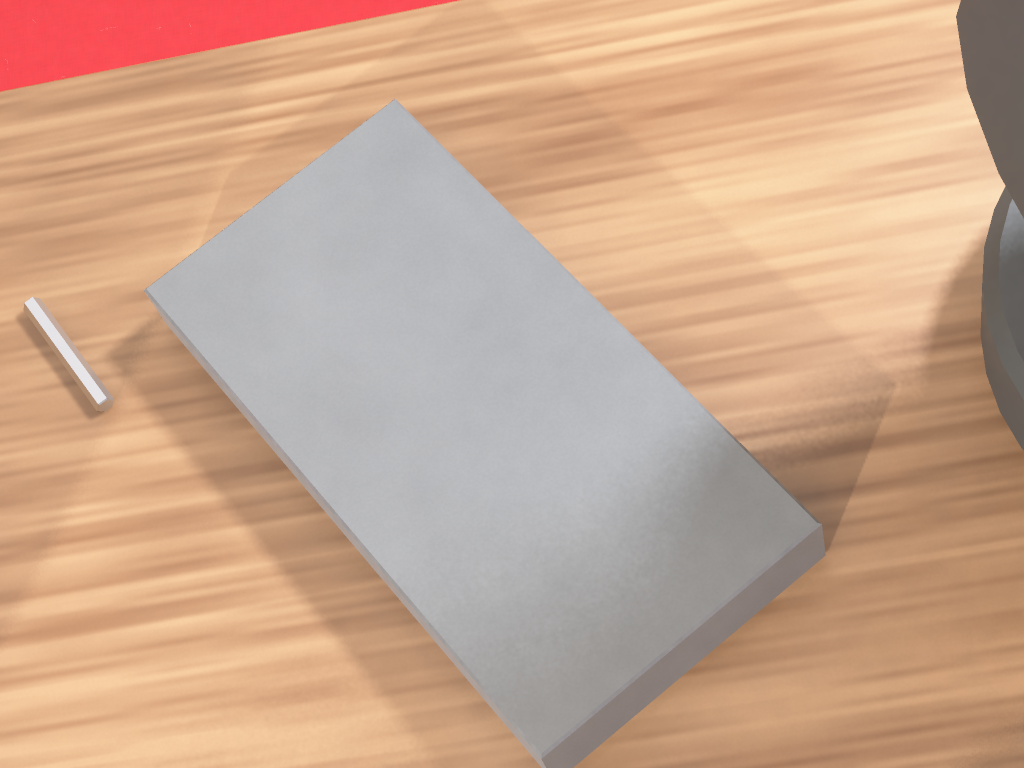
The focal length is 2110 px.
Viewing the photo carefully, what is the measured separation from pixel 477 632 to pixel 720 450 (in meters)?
0.078

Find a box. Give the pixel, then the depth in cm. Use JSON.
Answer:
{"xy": [487, 435], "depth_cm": 55.7}

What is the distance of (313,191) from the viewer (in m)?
0.602

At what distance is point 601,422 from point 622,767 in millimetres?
89

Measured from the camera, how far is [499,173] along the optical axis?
62.0 centimetres

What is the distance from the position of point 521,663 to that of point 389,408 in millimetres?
82

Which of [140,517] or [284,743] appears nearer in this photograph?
[284,743]

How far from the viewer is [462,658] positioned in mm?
530

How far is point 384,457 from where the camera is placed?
559 millimetres

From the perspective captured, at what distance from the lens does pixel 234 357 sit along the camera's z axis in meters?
0.582

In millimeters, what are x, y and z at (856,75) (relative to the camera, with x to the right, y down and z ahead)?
(100, -90, 614)

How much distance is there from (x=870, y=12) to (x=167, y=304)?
22.2 cm

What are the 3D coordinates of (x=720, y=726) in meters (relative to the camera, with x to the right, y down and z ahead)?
(0.053, 0.086, 0.533)

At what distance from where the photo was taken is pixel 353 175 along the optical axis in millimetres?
602

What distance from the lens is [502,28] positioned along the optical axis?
644mm

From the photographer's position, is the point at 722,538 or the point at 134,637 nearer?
the point at 722,538

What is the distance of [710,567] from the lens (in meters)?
0.529
